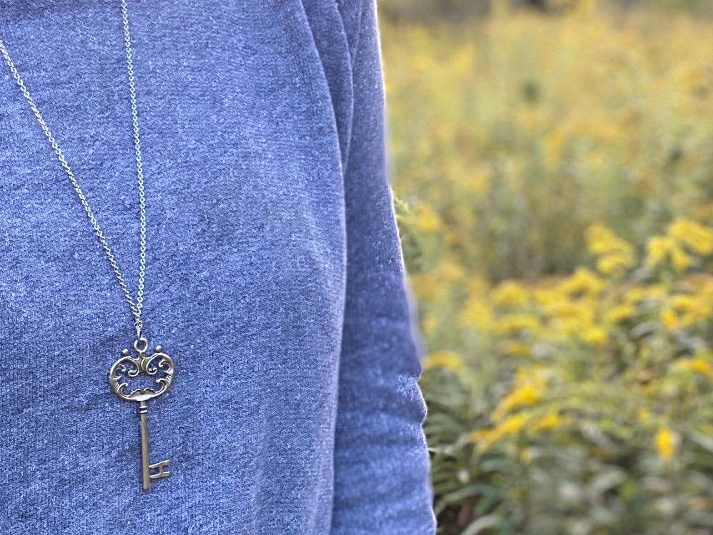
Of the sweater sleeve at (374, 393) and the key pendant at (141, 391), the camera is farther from the sweater sleeve.
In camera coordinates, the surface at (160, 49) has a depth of 73.7 centimetres.
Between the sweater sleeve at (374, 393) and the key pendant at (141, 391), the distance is 16.3 centimetres.
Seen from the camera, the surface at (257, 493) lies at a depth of 74.8 centimetres.
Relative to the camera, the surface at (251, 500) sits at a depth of 74.1 centimetres.
